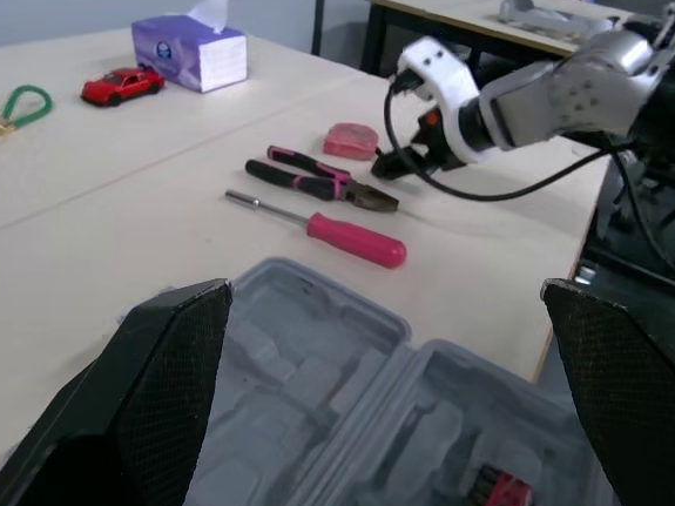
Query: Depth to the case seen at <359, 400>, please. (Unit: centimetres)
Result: About 25.7 cm.
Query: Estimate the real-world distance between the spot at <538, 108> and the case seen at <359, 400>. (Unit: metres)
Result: About 0.268 m apart.
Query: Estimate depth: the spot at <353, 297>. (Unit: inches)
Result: 12.4 in.
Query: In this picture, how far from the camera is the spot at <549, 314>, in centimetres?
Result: Close to 10.0 cm.
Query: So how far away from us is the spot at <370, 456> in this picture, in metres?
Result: It's about 0.233 m away.
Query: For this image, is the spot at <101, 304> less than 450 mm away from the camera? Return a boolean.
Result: true
